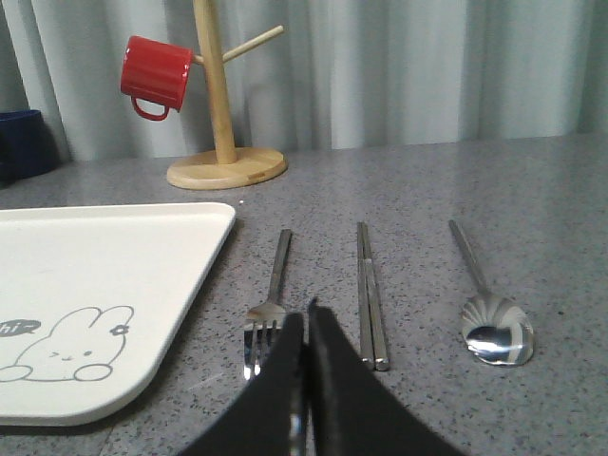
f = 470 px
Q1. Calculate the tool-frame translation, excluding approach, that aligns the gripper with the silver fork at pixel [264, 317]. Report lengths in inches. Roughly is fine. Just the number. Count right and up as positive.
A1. [-1, -3]

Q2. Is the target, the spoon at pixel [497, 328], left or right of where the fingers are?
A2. right

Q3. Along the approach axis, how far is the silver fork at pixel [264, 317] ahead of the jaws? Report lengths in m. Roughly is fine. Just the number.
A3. 0.14

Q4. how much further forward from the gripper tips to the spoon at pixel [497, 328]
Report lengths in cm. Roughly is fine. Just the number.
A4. 12

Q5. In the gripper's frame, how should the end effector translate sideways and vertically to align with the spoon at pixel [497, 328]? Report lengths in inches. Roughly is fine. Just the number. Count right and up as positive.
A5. [4, -3]

